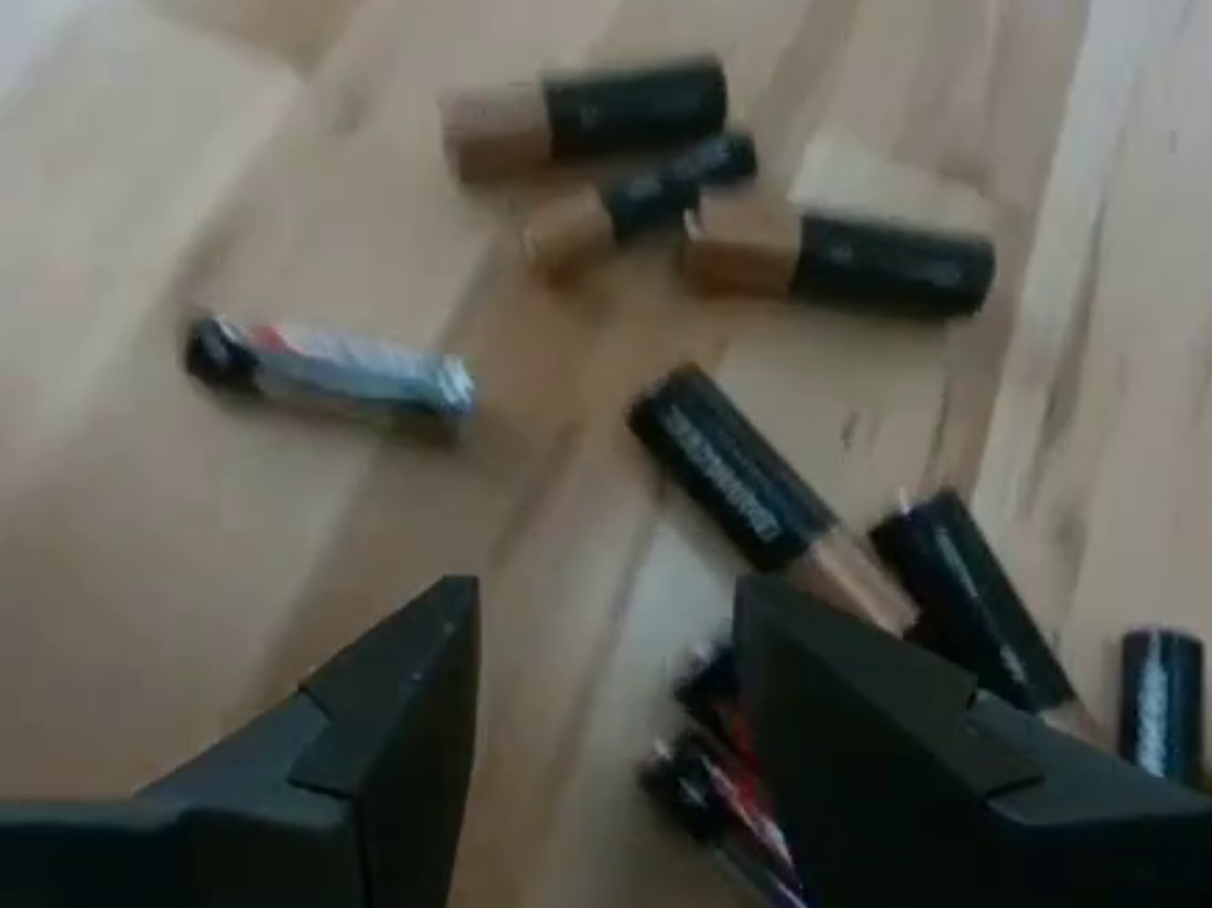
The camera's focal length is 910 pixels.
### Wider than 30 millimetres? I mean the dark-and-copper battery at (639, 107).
no

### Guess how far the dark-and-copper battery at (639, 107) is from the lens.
155 millimetres

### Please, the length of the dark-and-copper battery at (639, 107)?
50 millimetres

